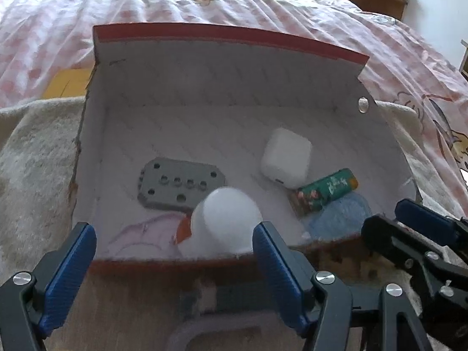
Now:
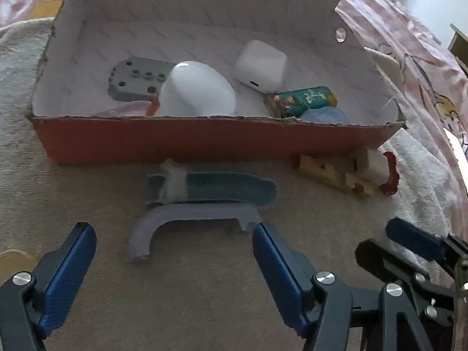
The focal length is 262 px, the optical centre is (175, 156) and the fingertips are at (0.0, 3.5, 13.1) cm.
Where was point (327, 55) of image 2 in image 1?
[349, 125]
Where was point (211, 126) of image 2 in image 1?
[239, 261]
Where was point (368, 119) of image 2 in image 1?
[387, 195]
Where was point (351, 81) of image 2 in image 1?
[373, 155]
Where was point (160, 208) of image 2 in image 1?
[192, 321]
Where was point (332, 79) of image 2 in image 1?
[354, 154]
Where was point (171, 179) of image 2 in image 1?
[202, 296]
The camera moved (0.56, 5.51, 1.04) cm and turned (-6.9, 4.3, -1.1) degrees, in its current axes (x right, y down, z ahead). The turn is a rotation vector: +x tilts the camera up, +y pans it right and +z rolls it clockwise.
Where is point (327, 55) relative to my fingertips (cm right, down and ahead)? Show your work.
Same point in image 1: (349, 125)
Lens distortion: too large to triangulate
Depth by eye ~ 25.4 cm
Right of the camera ~ 17.9 cm
Down from the camera ~ -12.0 cm
Offset = (right, down, depth) - fingertips = (17.9, -12.0, 25.4) - (0.0, 3.5, 13.1) = (17.9, -15.5, 12.3) cm
Between the fingers? no
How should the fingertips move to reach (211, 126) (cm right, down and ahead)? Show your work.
Same point in image 1: (239, 261)
Lens distortion: too large to triangulate
Depth by eye ~ 12.7 cm
Right of the camera = (x - centre x) * depth / focal length = (211 - 175) * 12.7 / 262 = 1.7 cm
Down from the camera = (y - centre y) * depth / focal length = (126 - 156) * 12.7 / 262 = -1.5 cm
Offset = (right, down, depth) - fingertips = (1.7, -1.5, 12.7) - (0.0, 3.5, 13.1) = (1.7, -5.0, -0.4) cm
Between the fingers? no
